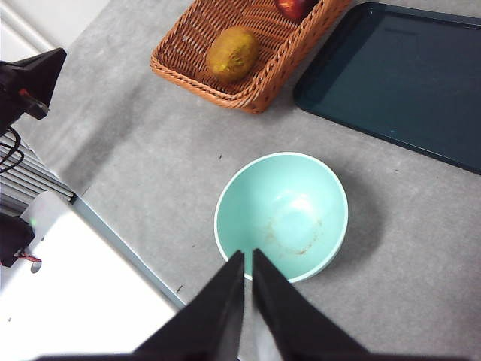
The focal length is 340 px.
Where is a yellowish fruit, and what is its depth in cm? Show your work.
Pixel: (232, 53)
Opposite edges: (216, 78), (250, 30)
Size in pixels = sqrt((250 - 216)^2 + (78 - 30)^2) = 59 px
True size: about 7.3 cm
Distance = focal length * true size / size in pixels = 340 * 7.3 / 59 = 42.1 cm
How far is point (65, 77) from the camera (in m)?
0.64
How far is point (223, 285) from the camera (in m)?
0.09
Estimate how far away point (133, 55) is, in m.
0.58
